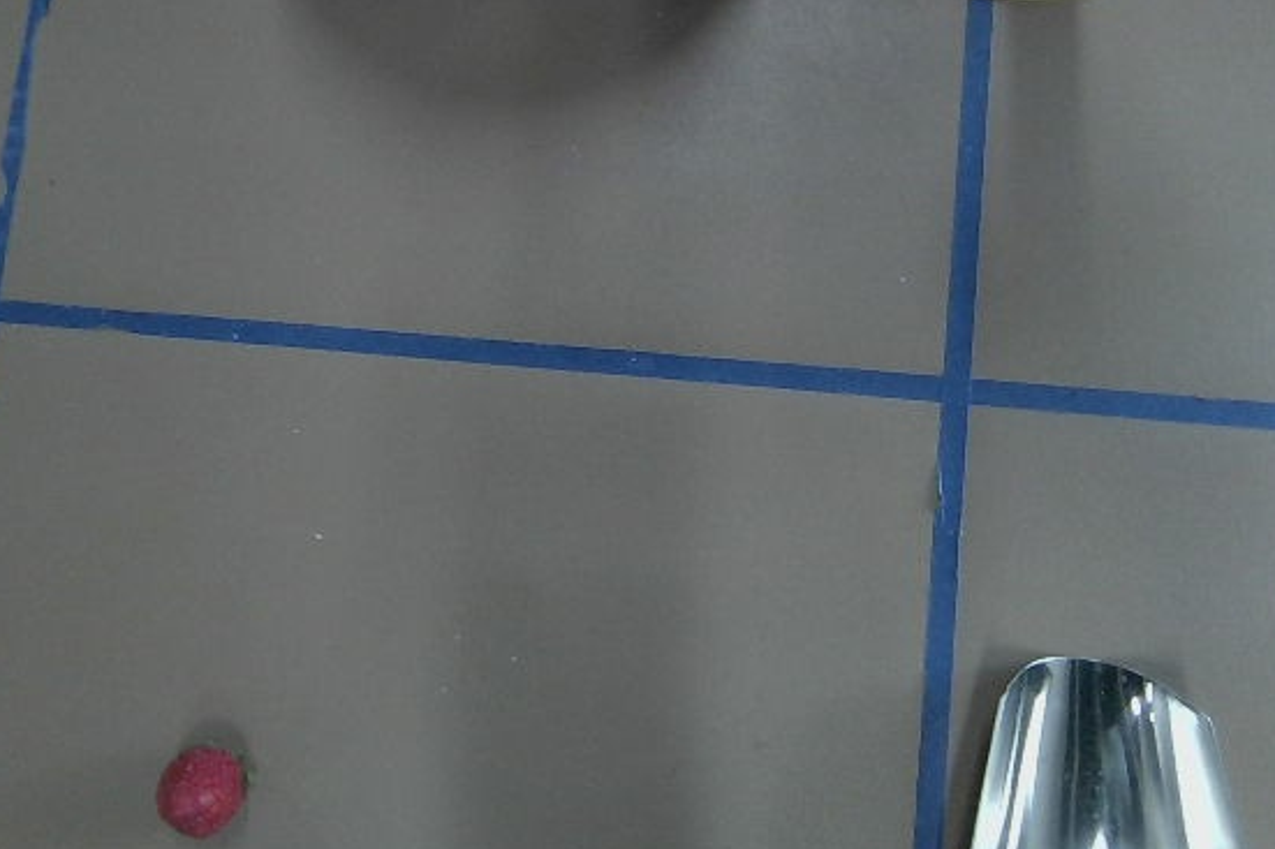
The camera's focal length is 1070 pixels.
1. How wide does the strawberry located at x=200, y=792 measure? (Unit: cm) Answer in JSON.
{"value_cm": 3.2}
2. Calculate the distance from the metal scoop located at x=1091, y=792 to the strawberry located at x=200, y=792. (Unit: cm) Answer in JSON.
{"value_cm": 31.5}
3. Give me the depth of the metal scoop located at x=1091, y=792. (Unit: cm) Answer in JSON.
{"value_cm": 36.7}
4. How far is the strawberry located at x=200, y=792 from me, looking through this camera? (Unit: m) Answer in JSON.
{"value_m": 0.389}
